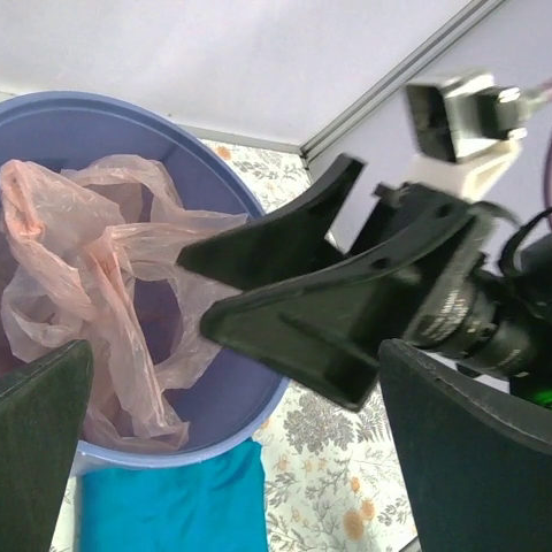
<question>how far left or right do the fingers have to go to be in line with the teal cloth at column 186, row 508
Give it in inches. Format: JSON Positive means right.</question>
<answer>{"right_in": -2.3}</answer>
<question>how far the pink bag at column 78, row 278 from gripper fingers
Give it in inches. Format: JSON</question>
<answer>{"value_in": 5.9}</answer>
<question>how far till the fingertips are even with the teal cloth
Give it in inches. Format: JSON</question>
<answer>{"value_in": 2.7}</answer>
